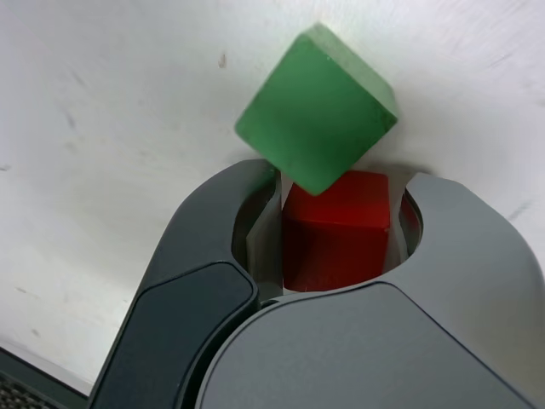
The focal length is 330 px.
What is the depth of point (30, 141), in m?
0.183
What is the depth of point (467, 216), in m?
0.082
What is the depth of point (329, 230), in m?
0.111
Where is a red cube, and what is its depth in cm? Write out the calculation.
Location: (347, 253)
Endpoints: (283, 231), (388, 231)
Span in pixels = 388 - 283 = 105 px
Actual span ~ 3.5 cm
Distance from the camera = focal length * actual span / span in pixels = 330 * 3.5 / 105 = 11.0 cm
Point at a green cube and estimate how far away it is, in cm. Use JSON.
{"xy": [305, 121], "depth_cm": 10.0}
